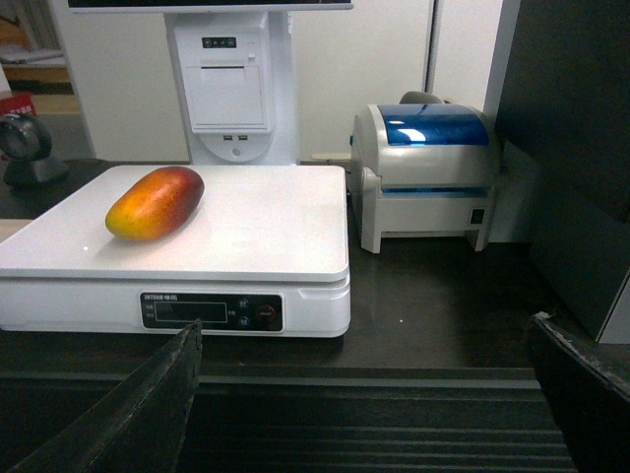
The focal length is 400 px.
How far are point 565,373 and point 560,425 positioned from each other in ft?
0.041

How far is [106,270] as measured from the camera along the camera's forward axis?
355mm

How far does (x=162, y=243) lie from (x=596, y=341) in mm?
444

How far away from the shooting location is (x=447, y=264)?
52.3 centimetres

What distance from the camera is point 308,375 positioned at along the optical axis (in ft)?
1.237

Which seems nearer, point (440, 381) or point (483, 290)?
point (440, 381)

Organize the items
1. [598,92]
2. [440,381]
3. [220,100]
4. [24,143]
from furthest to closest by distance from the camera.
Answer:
1. [24,143]
2. [220,100]
3. [440,381]
4. [598,92]

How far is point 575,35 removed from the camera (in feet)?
1.076

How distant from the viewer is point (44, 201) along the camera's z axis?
27.72 inches

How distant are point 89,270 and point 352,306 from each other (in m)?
0.266

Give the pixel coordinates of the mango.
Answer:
(154, 204)

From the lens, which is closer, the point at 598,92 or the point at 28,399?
the point at 598,92

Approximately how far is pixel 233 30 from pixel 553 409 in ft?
1.915

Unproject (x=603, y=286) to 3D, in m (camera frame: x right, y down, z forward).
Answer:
(0.271, 0.040, 0.384)

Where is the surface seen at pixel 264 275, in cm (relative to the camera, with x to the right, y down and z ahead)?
(-5.3, 2.7, 35.4)

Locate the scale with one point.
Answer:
[267, 222]

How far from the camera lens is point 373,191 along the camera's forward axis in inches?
19.67

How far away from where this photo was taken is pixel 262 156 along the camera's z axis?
664mm

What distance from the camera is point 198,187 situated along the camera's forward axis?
427mm
